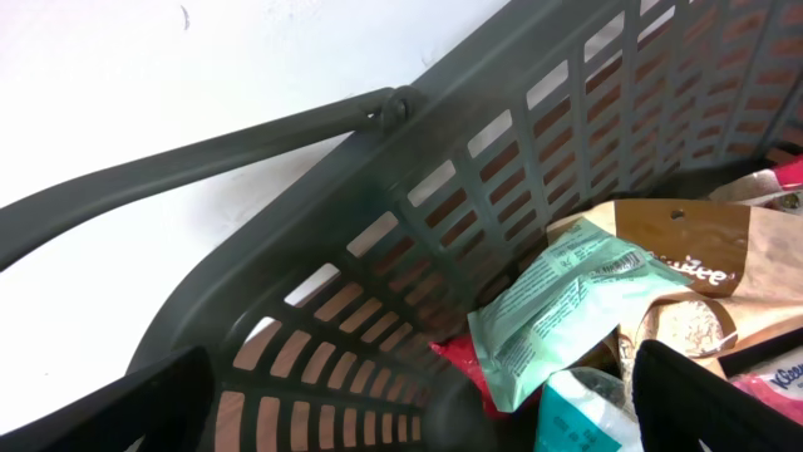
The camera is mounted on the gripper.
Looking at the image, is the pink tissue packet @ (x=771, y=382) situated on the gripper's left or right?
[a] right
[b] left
[a] right
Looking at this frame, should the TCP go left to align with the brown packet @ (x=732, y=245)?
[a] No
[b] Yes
[a] No
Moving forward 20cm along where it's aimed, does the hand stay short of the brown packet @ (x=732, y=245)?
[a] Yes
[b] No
[b] No
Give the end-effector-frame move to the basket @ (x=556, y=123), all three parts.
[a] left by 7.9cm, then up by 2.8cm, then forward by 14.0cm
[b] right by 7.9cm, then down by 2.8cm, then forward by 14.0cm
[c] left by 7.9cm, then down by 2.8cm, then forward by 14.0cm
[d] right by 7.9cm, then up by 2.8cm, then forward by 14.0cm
[d] right by 7.9cm, then up by 2.8cm, then forward by 14.0cm
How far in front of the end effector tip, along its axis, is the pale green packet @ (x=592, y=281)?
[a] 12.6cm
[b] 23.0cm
[a] 12.6cm
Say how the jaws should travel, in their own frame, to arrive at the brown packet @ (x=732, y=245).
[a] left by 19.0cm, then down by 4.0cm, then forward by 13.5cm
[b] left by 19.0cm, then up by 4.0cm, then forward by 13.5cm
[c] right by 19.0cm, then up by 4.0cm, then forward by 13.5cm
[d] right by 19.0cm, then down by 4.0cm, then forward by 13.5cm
[d] right by 19.0cm, then down by 4.0cm, then forward by 13.5cm
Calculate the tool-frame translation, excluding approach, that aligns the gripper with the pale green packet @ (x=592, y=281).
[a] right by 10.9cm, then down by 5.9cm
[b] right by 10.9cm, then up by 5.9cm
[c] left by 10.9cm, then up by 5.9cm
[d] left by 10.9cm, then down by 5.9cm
[a] right by 10.9cm, then down by 5.9cm
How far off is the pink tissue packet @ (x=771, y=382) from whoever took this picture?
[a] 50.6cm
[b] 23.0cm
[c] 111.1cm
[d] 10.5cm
[b] 23.0cm
